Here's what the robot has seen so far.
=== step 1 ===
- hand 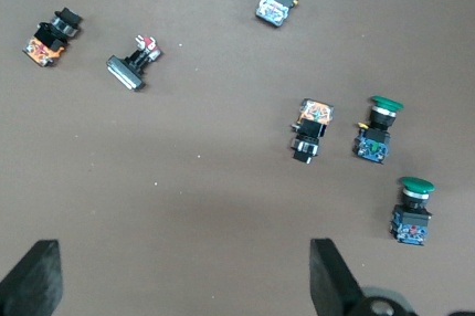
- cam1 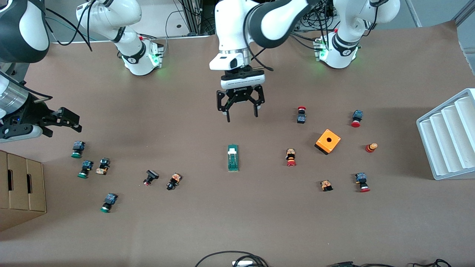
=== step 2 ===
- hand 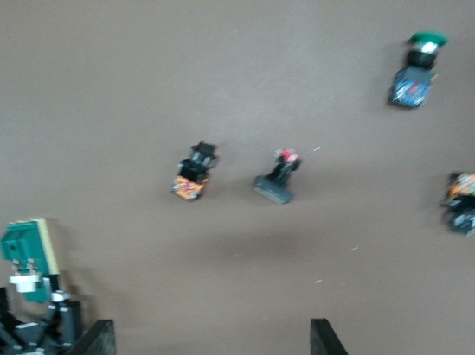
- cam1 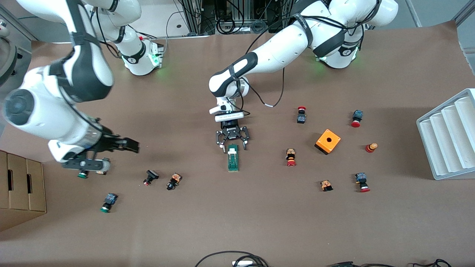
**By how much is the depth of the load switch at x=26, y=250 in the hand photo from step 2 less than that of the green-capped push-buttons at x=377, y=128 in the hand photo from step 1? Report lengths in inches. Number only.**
2.7

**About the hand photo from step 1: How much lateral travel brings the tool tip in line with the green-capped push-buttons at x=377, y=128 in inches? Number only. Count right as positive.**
+8.5

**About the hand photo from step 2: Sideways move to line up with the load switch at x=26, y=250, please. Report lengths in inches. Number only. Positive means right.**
-10.7

